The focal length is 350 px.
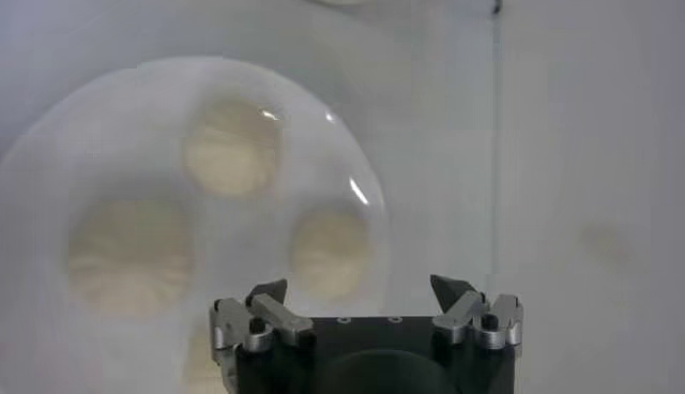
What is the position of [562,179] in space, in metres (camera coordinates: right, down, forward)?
(0.285, -0.032, 0.458)

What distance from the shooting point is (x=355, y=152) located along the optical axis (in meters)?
0.39

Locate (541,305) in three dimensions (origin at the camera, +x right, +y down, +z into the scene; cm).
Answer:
(25.7, 13.4, 45.9)

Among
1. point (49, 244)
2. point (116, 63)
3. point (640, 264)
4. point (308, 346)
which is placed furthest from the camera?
point (640, 264)

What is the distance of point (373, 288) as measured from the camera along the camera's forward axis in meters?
0.38

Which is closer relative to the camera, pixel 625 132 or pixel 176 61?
pixel 176 61

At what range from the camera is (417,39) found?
0.48 metres

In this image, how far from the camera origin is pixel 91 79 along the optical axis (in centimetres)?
26.0

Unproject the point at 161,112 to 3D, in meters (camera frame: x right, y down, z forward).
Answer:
(-0.146, -0.072, 0.277)

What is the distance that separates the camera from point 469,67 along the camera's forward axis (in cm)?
53.1

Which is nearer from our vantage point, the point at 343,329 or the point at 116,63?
the point at 343,329

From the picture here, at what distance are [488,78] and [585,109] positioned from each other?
0.15 m

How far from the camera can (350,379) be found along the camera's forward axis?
4.88 inches

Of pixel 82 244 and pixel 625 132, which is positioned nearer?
pixel 82 244

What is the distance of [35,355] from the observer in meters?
0.23

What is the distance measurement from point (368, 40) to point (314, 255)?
0.27 metres

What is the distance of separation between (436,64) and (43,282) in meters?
0.49

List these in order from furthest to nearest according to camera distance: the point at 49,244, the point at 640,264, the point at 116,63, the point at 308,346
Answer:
the point at 640,264 > the point at 116,63 > the point at 49,244 > the point at 308,346

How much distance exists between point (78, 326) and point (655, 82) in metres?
0.61

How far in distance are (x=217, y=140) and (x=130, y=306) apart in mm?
148

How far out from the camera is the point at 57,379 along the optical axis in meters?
0.23

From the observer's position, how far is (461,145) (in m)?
0.52

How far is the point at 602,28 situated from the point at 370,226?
397 millimetres
